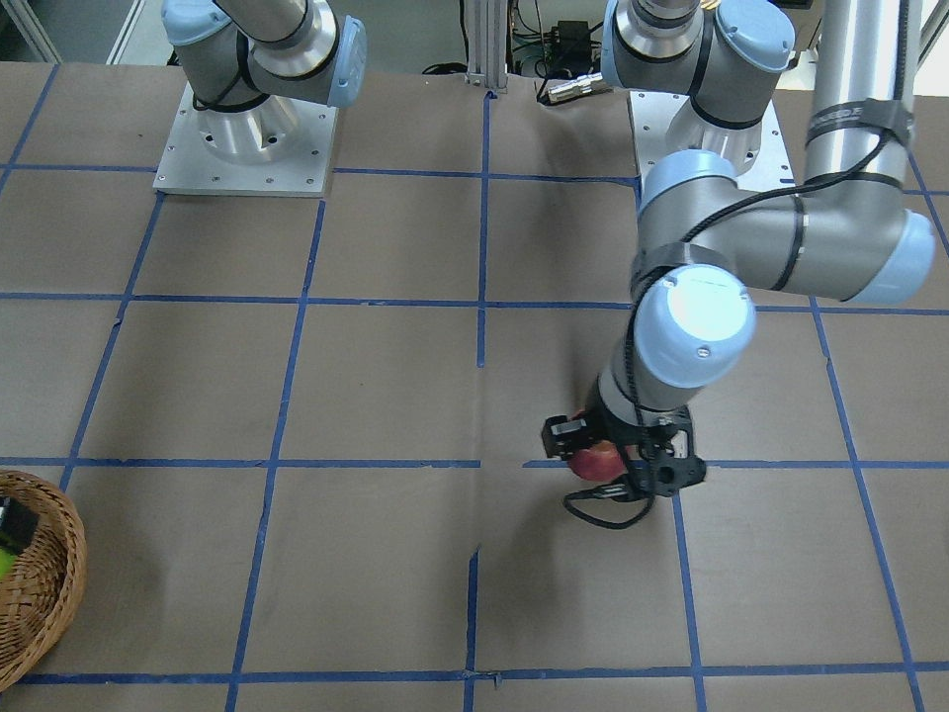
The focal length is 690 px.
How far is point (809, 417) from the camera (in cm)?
90.5
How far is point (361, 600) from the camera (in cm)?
76.8
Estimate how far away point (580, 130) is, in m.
1.15
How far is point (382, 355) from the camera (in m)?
0.93
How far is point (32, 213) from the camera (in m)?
1.02
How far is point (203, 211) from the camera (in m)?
1.04
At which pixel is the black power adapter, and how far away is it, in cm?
(569, 42), 221.9 cm
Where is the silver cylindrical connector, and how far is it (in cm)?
(582, 85), 117.4 cm
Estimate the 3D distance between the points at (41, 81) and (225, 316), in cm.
61.2
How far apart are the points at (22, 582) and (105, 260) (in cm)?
45.9
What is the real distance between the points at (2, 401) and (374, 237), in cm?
51.6
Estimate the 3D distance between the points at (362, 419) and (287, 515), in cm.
14.4
